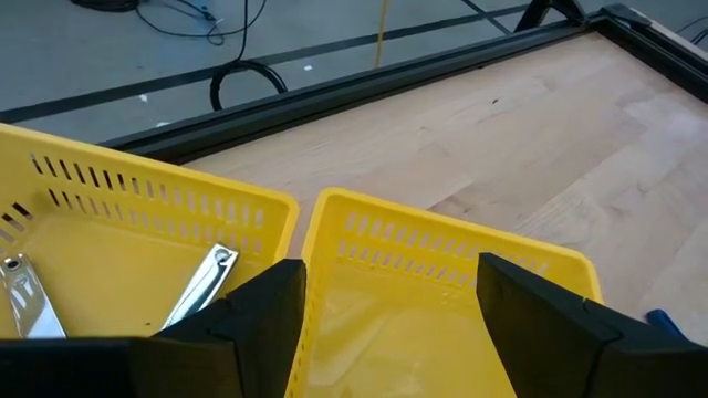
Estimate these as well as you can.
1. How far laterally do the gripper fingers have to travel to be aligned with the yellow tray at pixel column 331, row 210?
2.4 centimeters left
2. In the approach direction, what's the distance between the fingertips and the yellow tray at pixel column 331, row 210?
7.6 centimeters
